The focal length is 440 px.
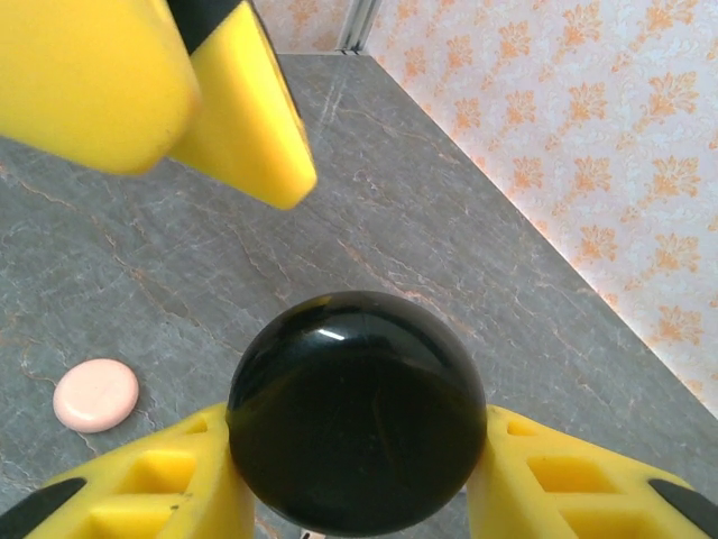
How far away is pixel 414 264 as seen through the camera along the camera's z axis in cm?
50.1

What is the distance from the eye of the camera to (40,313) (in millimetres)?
324

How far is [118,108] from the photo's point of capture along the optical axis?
0.227 ft

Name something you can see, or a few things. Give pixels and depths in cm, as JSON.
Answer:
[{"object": "glossy black round charging case", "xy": [357, 410], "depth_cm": 7.4}]

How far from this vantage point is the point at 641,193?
55.2cm

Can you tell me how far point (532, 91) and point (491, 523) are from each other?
66.2cm

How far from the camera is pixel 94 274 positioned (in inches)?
14.08

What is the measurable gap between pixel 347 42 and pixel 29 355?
2.453ft

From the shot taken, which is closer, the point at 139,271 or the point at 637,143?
the point at 139,271

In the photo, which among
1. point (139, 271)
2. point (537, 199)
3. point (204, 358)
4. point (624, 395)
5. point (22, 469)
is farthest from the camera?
point (537, 199)

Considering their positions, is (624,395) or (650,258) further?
(650,258)

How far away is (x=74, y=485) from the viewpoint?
0.203 feet

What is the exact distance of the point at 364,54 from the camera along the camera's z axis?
823 mm

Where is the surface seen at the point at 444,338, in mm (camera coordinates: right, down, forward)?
(15, 13, 79)

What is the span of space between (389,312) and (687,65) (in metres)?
0.589

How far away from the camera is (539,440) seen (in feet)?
0.247

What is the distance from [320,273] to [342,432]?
0.371 meters

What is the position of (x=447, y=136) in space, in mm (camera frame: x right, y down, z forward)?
(136, -211, 713)
